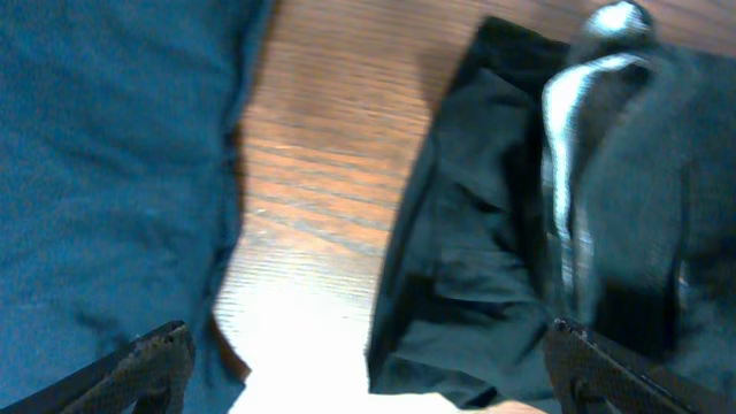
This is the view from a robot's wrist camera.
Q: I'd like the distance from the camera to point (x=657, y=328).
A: Approximately 22.1 cm.
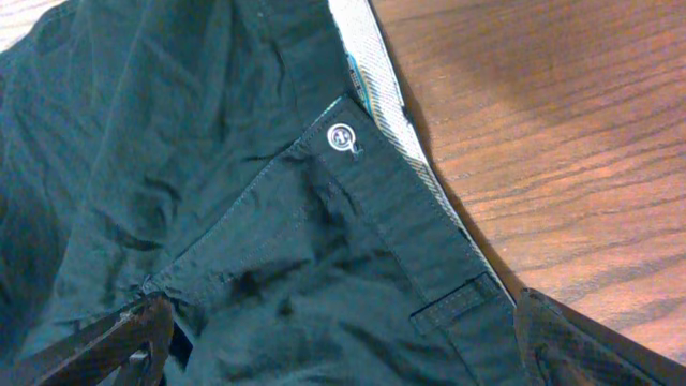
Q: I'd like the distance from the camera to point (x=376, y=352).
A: Approximately 21.5 cm.
